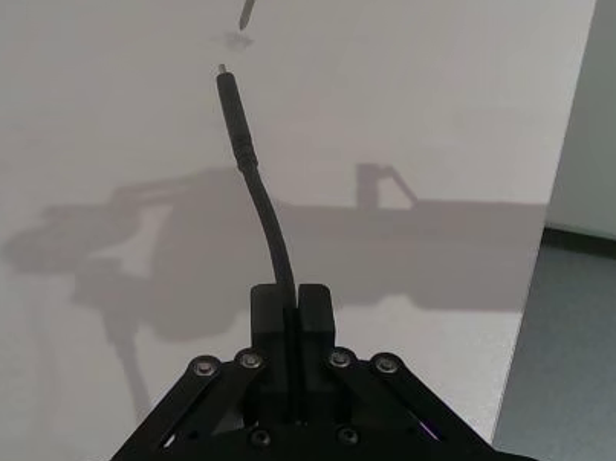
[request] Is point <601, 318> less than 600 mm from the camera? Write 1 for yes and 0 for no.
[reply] 0
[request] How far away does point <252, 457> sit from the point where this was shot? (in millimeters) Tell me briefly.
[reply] The distance between the lens and point <252, 457> is 112 mm.
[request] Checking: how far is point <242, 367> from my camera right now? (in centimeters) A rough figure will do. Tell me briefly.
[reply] The range from the camera to point <242, 367> is 15 cm.
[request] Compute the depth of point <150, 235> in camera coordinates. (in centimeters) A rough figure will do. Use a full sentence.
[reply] Relative to the camera, point <150, 235> sits at a depth of 31 cm.
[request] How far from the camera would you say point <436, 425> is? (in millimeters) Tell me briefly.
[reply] In camera coordinates, point <436, 425> has a depth of 135 mm.
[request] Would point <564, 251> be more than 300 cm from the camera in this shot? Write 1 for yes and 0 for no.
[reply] 0
